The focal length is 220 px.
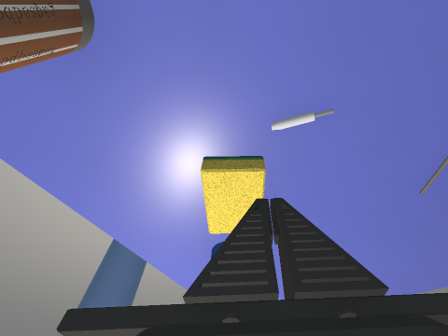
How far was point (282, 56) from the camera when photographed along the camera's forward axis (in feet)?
0.551

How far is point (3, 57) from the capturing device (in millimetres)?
111

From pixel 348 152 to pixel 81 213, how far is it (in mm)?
311

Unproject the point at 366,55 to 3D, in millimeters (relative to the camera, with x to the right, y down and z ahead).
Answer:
(114, -90, 162)

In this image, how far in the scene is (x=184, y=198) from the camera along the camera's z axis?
263 millimetres

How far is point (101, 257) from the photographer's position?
156.5 cm

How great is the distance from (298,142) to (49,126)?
22.6 cm

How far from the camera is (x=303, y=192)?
0.251 metres

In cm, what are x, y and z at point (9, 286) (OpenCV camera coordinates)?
(-152.3, 84.8, 180.4)

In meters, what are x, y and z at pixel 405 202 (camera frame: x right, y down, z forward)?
(0.231, 0.043, 0.253)

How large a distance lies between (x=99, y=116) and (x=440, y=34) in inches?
11.21

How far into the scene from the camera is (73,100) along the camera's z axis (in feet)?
0.661

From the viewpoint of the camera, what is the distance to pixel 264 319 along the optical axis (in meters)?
0.064

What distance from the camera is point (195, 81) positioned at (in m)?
0.184

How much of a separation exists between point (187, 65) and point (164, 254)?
0.264 m

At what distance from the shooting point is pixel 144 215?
0.284 metres
